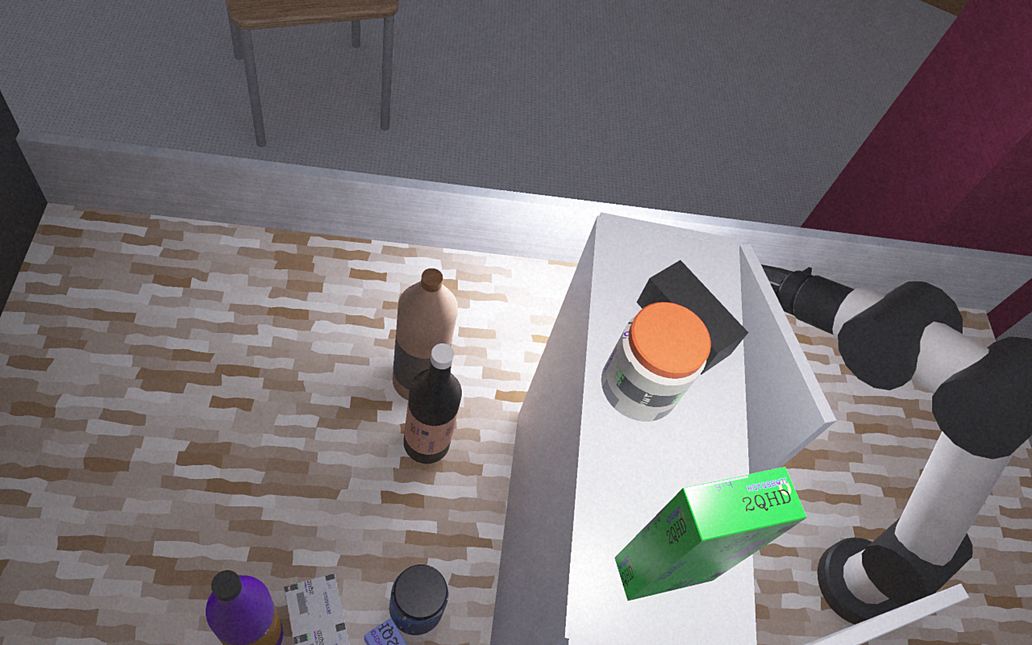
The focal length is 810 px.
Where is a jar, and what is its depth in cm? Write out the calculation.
Location: (418, 599)
Edges: (418, 564), (418, 634)
Apparent size = 634 - 564 = 70 px
Physical size ≈ 10.0 cm
Depth = focal length · physical size / apparent size = 810 · 10.0 / 70 = 115.7 cm
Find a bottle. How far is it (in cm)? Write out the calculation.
Location: (243, 611)
Edges: (205, 607), (275, 607)
Apparent size = 275 - 205 = 70 px
Physical size ≈ 7.9 cm
Depth = focal length · physical size / apparent size = 810 · 7.9 / 70 = 91.4 cm
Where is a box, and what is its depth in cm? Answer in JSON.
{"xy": [708, 532], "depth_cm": 55.5}
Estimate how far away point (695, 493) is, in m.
0.57
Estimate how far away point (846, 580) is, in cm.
128.3
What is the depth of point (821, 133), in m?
2.89
